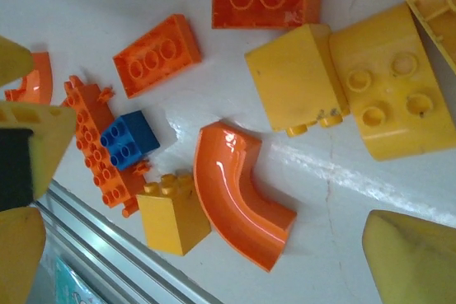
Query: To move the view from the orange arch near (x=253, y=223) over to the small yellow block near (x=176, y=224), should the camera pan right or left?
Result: Left.
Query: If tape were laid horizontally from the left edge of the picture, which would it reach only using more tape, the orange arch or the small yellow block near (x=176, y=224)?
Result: The orange arch.
